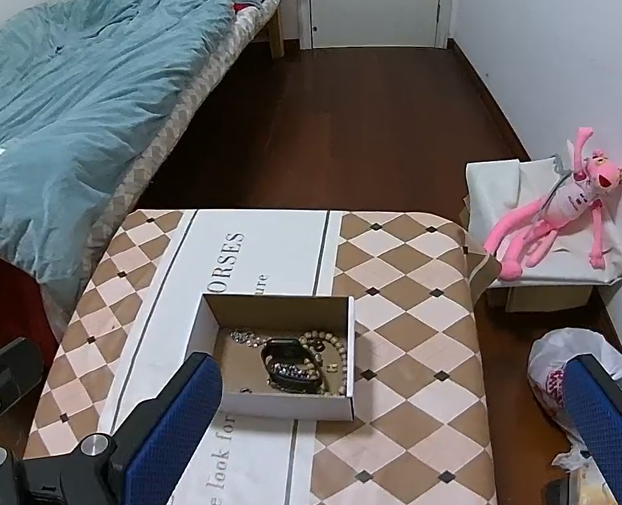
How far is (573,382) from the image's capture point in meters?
0.091

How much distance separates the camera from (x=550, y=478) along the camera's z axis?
67.1cm

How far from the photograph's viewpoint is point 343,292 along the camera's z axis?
53.9 cm

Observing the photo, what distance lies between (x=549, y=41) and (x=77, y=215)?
133.5 cm

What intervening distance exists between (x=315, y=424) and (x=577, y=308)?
861 millimetres

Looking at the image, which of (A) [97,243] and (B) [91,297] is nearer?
(B) [91,297]

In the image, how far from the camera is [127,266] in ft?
2.012

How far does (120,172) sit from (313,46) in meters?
2.026

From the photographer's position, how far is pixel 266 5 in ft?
5.576

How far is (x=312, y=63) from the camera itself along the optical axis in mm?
2241

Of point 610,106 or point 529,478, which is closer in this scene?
point 529,478

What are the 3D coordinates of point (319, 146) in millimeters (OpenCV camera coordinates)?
(27, -422, 1610)

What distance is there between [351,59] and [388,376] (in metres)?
2.199

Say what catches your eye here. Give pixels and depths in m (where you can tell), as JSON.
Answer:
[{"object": "watch", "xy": [288, 360], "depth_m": 0.469}, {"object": "plastic bag", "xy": [547, 360], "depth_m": 0.760}, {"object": "pink plush toy", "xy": [561, 206], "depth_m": 0.848}, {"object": "box", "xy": [345, 346]}]

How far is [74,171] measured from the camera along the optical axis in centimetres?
62.0

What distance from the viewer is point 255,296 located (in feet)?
1.520

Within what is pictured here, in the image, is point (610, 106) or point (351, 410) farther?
point (610, 106)

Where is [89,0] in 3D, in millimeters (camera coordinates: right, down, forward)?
(-1191, -1214, 1561)
